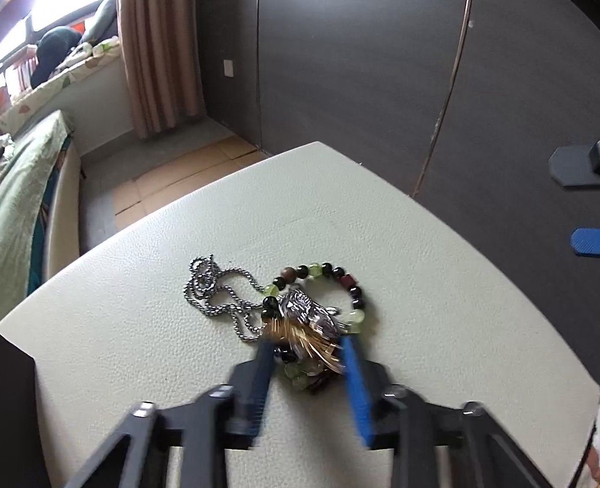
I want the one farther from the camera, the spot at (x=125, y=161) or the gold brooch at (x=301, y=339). The spot at (x=125, y=161)
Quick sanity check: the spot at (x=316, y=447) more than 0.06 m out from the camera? Yes
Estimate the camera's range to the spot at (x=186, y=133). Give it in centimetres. 128.8 cm
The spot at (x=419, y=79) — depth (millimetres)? 426 mm
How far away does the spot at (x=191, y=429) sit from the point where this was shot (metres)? 0.053 m
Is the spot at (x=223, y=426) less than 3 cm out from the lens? No
